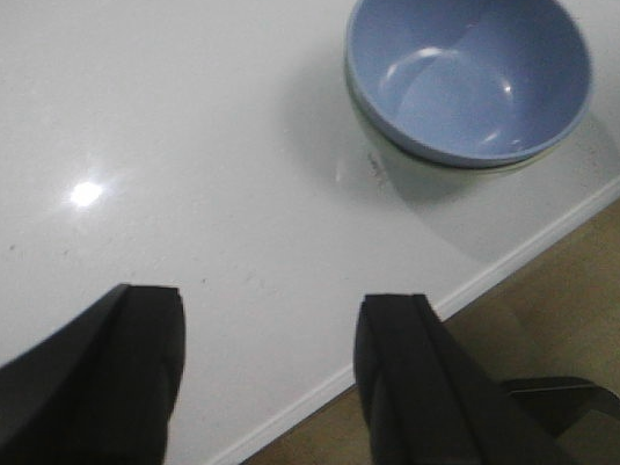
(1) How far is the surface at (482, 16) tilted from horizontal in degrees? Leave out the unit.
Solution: 66
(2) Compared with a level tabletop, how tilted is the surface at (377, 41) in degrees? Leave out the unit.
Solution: 62
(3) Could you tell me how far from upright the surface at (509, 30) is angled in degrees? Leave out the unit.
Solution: 21
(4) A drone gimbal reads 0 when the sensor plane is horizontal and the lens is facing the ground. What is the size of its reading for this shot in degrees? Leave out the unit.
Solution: 20
